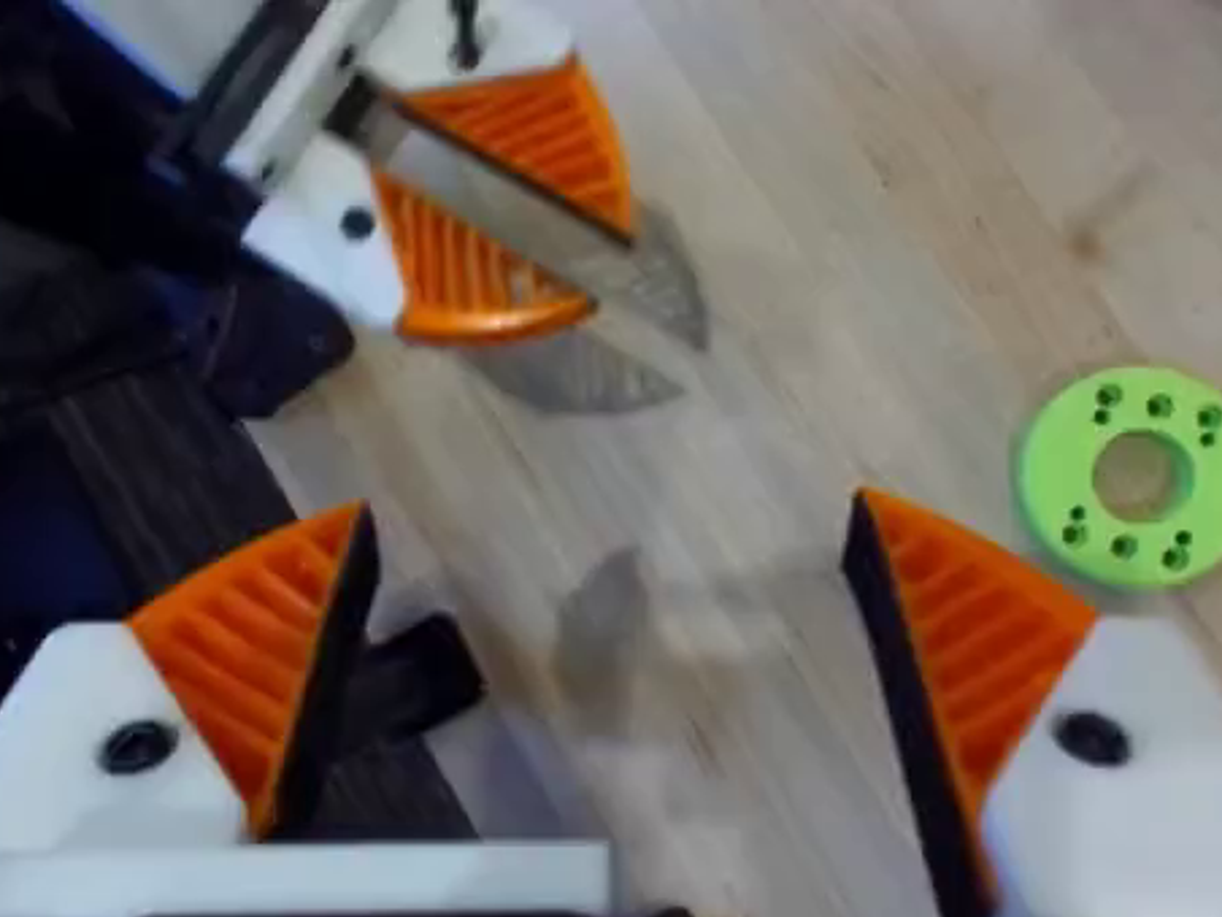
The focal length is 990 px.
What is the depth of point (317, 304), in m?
0.457
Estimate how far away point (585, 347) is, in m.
0.457
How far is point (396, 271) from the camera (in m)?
0.282
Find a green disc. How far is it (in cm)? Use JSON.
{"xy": [1161, 404], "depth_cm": 39.9}
